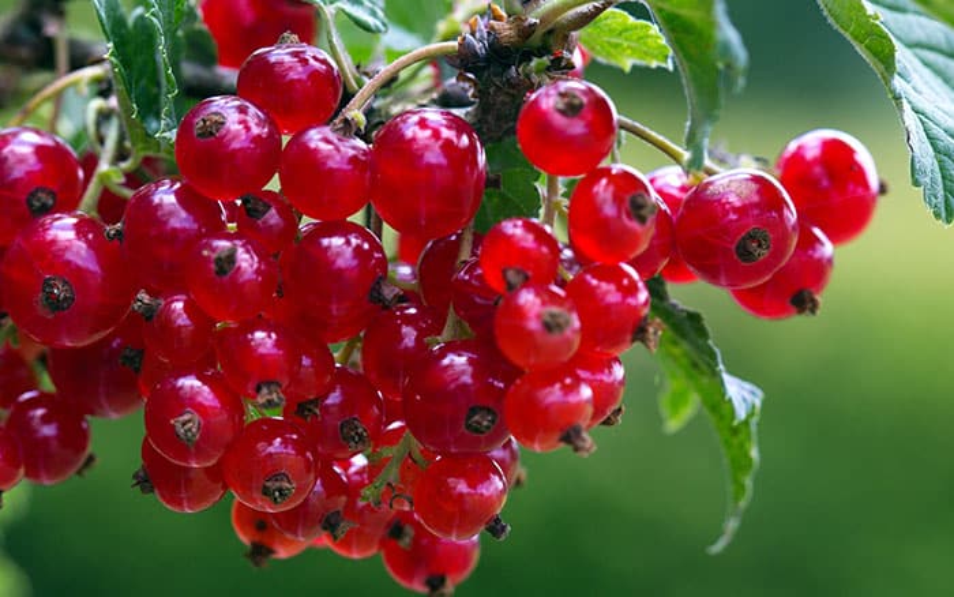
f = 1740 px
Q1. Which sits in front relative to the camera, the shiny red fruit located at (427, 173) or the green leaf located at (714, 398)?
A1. the shiny red fruit

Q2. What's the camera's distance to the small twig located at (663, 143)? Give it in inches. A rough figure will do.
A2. 6 inches

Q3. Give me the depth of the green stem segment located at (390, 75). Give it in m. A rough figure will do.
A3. 0.14 metres

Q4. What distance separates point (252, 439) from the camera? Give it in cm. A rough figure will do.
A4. 13 centimetres

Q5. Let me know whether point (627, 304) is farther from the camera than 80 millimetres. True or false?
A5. true

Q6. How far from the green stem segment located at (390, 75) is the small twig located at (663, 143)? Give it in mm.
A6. 24 millimetres

